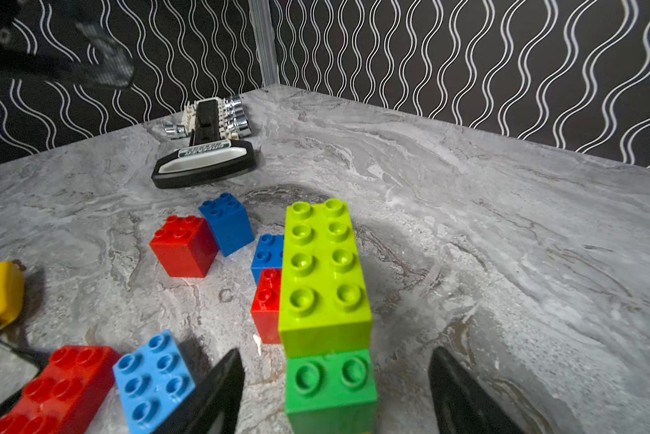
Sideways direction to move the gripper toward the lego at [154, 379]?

Left.

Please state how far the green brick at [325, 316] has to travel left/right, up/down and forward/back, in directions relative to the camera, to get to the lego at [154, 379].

3.9 in to the left, 2.1 in down and 2.3 in forward.

